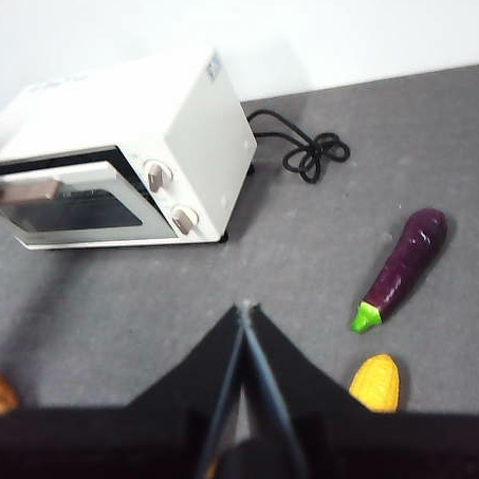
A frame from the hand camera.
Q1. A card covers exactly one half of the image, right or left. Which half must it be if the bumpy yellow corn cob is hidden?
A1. right

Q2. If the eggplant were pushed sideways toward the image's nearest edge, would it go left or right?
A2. right

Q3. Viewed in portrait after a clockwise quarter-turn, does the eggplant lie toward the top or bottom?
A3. bottom

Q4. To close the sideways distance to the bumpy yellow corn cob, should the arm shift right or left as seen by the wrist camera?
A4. right

